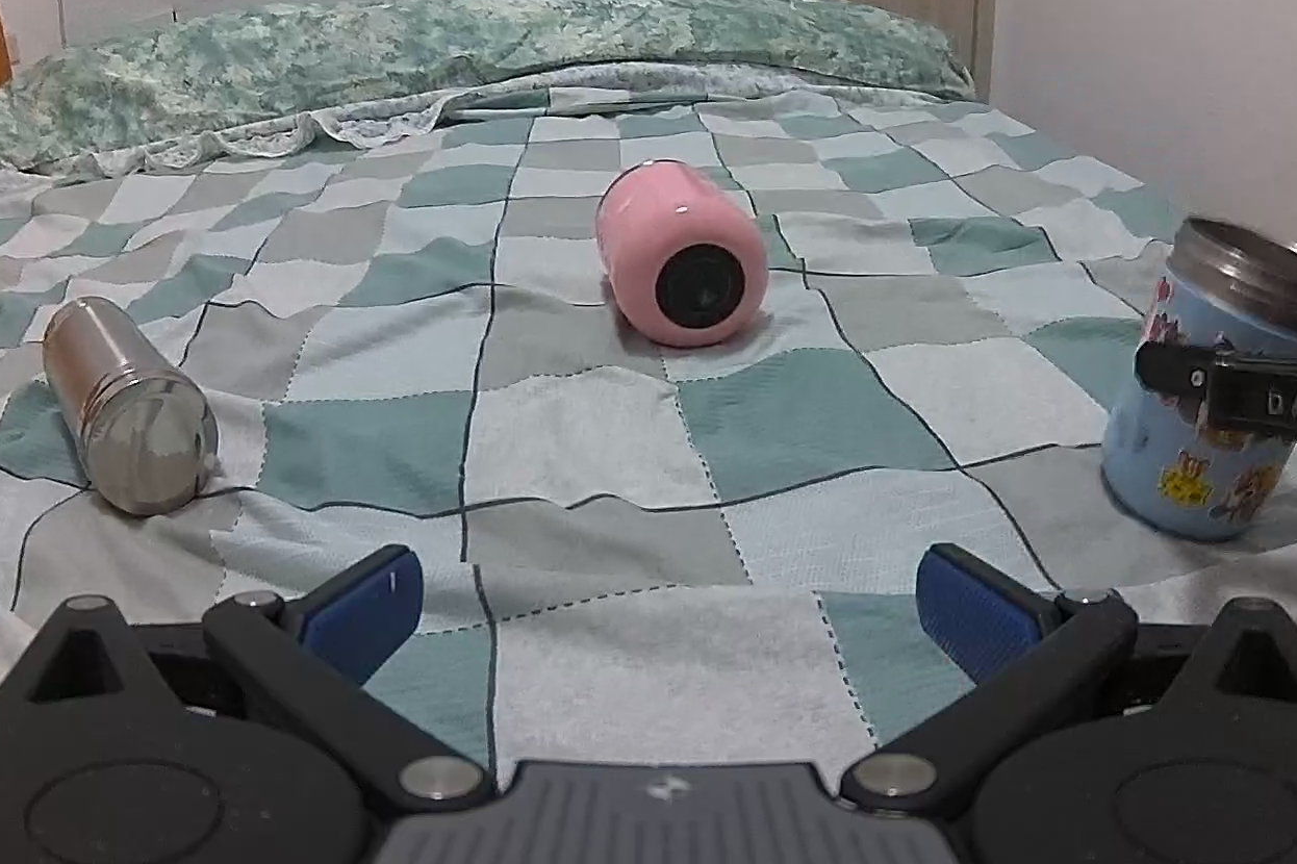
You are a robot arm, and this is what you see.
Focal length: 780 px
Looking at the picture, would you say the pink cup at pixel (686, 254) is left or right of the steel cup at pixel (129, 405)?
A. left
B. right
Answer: B. right
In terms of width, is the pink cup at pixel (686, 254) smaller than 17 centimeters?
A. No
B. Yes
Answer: B. Yes
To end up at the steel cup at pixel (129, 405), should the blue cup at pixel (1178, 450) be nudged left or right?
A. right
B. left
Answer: B. left
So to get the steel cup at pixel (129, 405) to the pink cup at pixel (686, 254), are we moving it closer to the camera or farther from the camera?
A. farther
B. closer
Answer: A. farther
